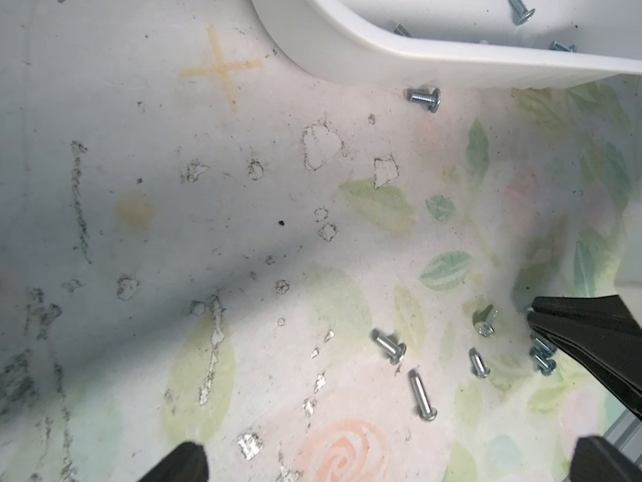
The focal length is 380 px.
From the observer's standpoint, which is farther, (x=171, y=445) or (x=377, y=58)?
(x=171, y=445)

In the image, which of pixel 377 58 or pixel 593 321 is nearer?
pixel 377 58

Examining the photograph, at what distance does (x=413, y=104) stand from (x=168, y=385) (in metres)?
0.164

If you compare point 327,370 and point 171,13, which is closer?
point 171,13

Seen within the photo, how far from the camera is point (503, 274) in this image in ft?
0.728

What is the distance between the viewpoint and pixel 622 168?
259 millimetres

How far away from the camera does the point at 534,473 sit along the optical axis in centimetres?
23.6

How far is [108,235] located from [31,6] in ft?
0.250

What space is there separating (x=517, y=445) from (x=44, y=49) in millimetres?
296

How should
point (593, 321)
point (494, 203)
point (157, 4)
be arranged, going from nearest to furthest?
point (157, 4), point (593, 321), point (494, 203)

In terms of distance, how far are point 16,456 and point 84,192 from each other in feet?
0.281

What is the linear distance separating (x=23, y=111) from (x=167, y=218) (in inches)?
2.13

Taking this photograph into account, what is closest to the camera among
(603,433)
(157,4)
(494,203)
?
(157,4)

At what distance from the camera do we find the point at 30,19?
149 millimetres

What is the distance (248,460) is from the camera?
0.178m

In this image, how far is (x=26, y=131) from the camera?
0.150m

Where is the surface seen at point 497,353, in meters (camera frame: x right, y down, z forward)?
(0.109, 0.065, 0.223)

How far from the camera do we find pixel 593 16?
22.3cm

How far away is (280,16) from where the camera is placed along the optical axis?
14.0cm

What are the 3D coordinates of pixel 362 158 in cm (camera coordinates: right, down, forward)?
(2.2, -3.8, 18.9)

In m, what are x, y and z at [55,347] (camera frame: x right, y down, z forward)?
(-0.090, 0.034, 0.156)

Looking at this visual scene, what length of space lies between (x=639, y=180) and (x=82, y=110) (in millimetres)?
357

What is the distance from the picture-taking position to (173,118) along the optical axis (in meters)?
0.163
